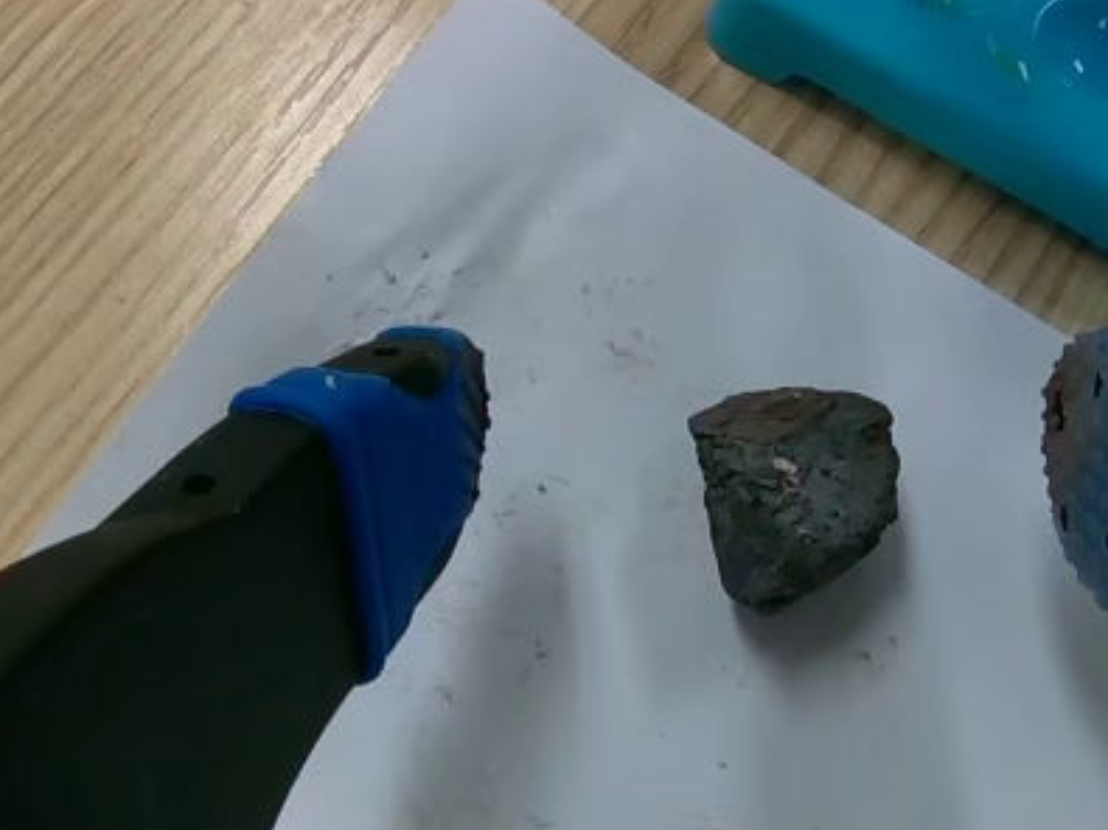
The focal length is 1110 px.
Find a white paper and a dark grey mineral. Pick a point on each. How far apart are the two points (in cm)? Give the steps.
White paper: pixel (607, 806), depth ≈ 12.3 cm
Dark grey mineral: pixel (792, 492), depth ≈ 11.8 cm
Difference across the image ≈ 4.1 cm
Depth difference = 12.3 − 11.8 = 0.5 cm
Total distance = √(difference across the image² + depth difference²) = √(4.1² + 0.5²) = 4.1 cm
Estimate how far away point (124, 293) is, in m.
0.14
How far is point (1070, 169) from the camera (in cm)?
13.7
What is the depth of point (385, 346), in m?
0.11
